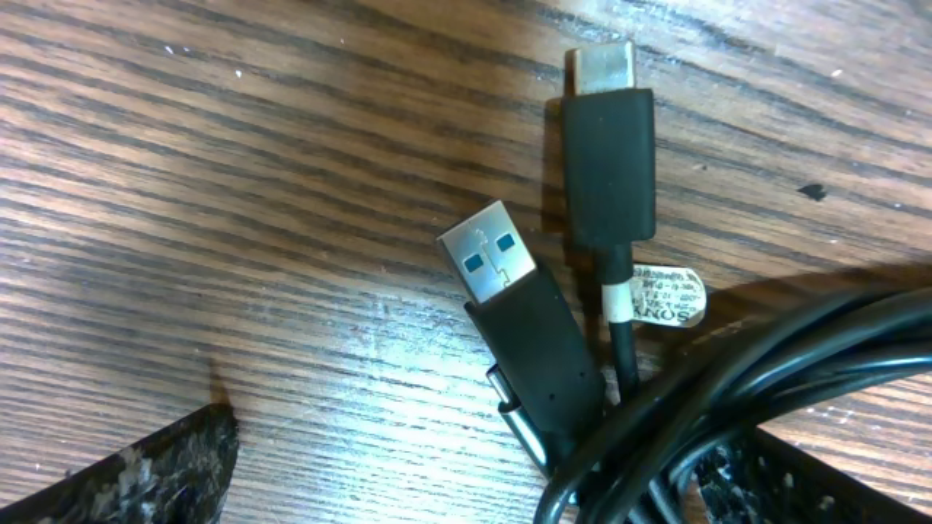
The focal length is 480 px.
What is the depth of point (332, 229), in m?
0.08
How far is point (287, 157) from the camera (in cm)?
7.4
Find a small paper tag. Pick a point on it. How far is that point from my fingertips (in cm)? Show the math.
Where the fingertips would meet: at (462, 430), depth ≈ 9.5 cm
Small paper tag: at (667, 288), depth ≈ 8.1 cm
Ahead = object depth - fingertip depth = 8.1 - 9.5 = -1.4 cm
Right of the fingertips ≈ 3.5 cm
Down from the fingertips ≈ -2.9 cm
Distance = √(ahead² + right² + down²) = √((-1.4)² + 3.5² + (-2.9)²) = 4.8 cm
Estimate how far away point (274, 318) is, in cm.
8.6
